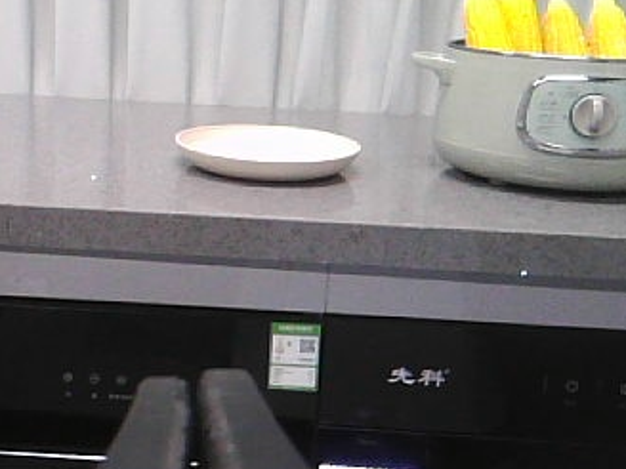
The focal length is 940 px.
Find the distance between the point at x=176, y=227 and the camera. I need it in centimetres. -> 81.4 centimetres
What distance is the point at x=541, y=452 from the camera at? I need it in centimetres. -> 90.6 centimetres
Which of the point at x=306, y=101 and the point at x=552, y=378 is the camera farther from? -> The point at x=306, y=101
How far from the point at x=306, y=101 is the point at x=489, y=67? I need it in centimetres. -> 51.0 centimetres
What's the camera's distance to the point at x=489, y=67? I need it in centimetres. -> 94.9 centimetres
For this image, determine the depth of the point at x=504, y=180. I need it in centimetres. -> 97.1 centimetres
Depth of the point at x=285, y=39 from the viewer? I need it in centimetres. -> 142.1 centimetres
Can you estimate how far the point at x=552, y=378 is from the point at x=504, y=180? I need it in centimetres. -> 20.3 centimetres
